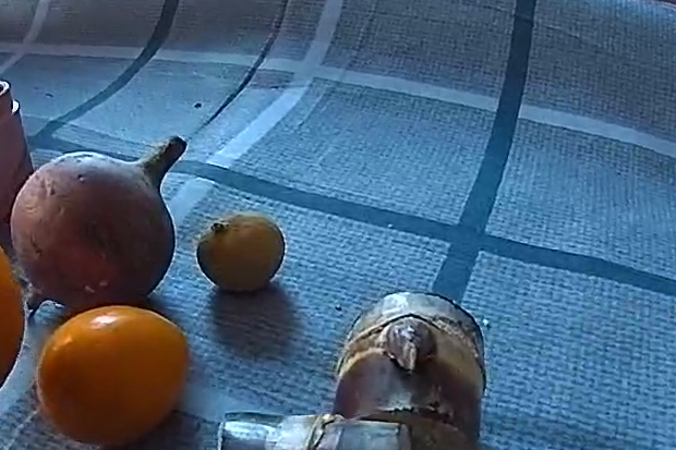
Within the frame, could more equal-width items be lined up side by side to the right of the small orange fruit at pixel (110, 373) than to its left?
yes

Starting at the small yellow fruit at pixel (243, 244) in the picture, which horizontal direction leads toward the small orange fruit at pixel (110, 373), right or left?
left

